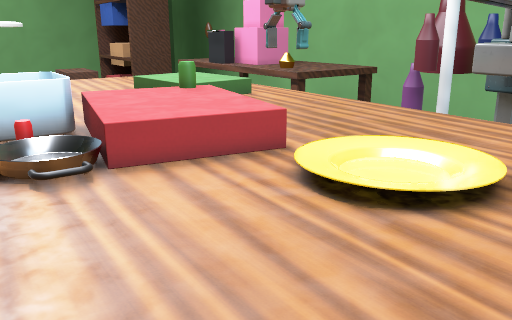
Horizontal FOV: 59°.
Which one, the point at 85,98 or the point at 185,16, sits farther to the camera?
the point at 185,16

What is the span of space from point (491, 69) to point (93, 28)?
6679 millimetres

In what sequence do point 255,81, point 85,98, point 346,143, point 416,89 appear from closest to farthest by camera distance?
point 346,143 < point 85,98 < point 416,89 < point 255,81

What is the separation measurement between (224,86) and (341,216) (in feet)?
3.216

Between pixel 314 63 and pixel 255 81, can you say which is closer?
pixel 314 63

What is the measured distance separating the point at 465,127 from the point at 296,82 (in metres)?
1.633

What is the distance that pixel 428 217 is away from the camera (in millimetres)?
497

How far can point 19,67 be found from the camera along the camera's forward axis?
6487 mm

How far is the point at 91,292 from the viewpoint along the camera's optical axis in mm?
357

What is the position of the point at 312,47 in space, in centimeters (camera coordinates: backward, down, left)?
(-438.9, -108.4, -54.5)

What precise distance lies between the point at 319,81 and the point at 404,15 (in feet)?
3.596

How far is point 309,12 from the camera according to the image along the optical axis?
14.260 ft

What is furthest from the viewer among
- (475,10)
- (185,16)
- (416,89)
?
(185,16)

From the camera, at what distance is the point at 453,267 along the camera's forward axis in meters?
0.392

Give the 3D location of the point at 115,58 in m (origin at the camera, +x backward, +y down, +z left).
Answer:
(-5.314, -1.185, 1.640)

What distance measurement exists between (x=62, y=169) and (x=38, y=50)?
6789mm

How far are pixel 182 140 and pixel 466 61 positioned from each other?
6.010ft

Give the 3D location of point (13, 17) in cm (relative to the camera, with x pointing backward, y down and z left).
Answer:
(-631.0, -197.5, 336.0)

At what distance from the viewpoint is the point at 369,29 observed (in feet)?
12.427

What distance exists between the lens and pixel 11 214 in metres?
0.511

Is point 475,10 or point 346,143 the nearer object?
point 346,143

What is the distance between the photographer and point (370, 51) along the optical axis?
3816mm

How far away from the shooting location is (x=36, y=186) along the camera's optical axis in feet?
1.979
